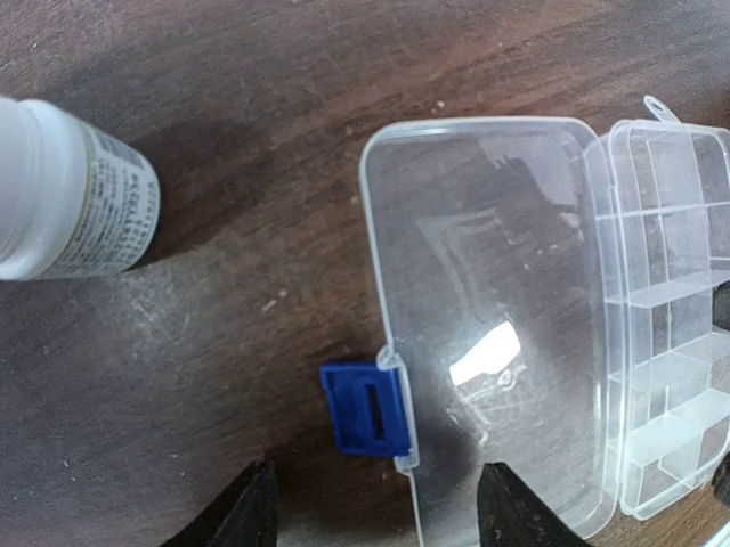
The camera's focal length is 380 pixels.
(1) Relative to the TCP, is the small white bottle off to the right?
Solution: no
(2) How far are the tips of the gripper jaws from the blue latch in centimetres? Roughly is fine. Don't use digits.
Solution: three centimetres
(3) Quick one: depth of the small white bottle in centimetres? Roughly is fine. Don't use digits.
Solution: five centimetres
